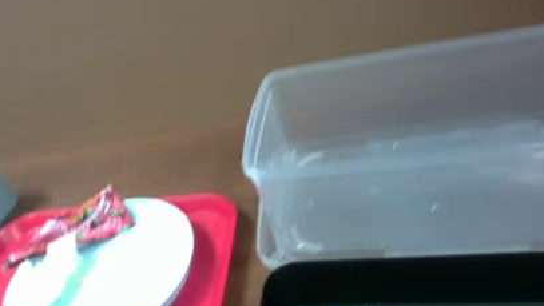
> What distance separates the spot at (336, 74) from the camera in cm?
~44.7 centimetres
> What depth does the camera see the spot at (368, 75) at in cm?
~44.6 centimetres
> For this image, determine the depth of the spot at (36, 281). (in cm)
~37.5 centimetres
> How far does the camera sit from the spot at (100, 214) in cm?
~44.2 centimetres
